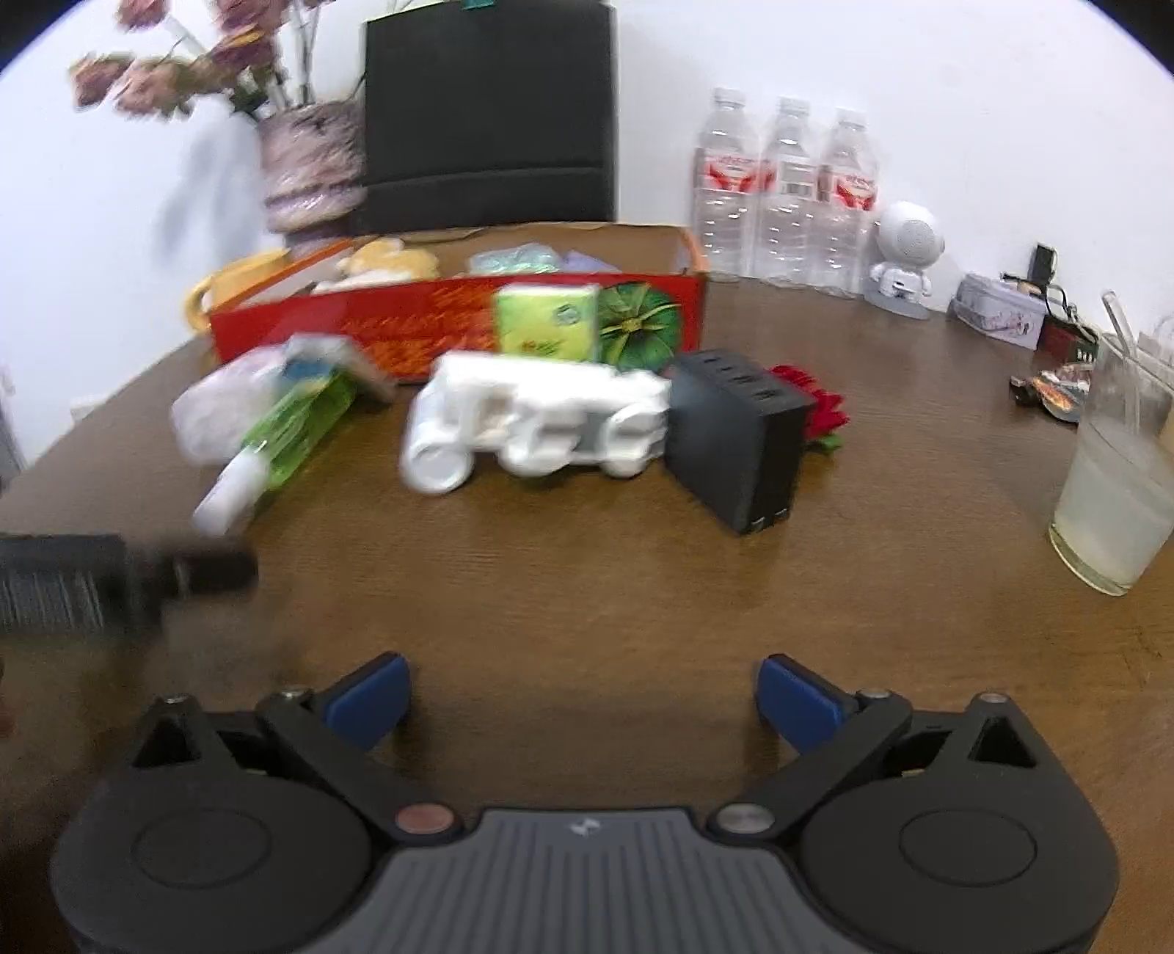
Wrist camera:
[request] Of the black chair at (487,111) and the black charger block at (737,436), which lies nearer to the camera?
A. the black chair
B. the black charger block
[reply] B.
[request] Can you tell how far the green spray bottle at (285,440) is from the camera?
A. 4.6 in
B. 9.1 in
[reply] B.
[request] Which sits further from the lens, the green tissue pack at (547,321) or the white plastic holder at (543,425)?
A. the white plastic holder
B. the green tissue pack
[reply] B.
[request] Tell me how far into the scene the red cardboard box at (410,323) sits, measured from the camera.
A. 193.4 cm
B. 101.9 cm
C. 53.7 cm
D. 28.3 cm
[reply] D.
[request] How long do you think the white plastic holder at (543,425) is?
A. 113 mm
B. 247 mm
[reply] A.
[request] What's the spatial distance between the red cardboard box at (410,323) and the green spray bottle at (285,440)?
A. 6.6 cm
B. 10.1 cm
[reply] B.
